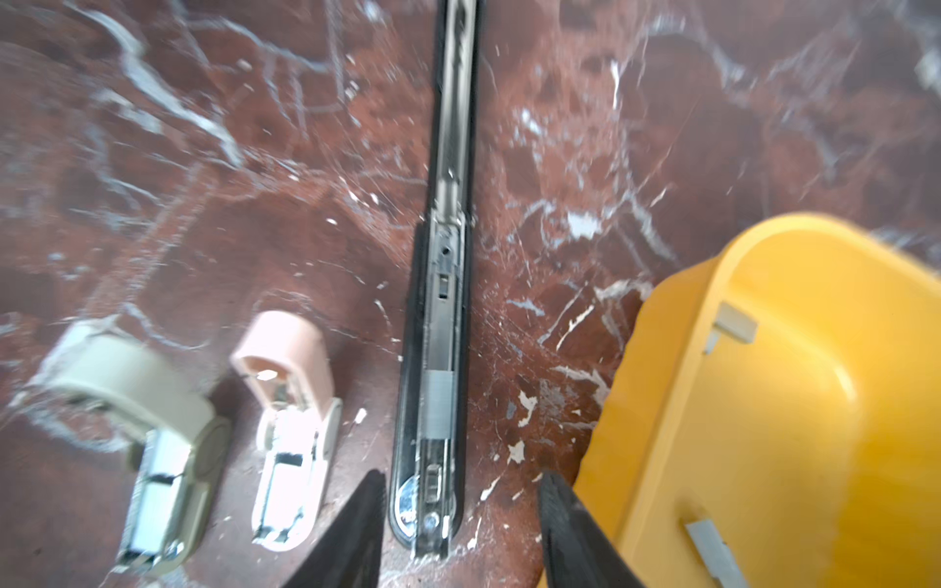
Moving right, would the gripper be retreating from the staples seen at x=735, y=324? Reply YES or NO.
NO
Would translating the yellow tray seen at x=636, y=407 in the image's +x direction increase its horizontal distance from the gripper? Reply YES or NO.
YES
To place the black stapler seen at x=437, y=305 at the yellow tray seen at x=636, y=407, which direction across the image would it travel, left or right?
right
Looking at this image, if the gripper moves 4.3 cm forward, will the fingertips stop short of the staples seen at x=735, y=324? Reply YES or NO.
YES
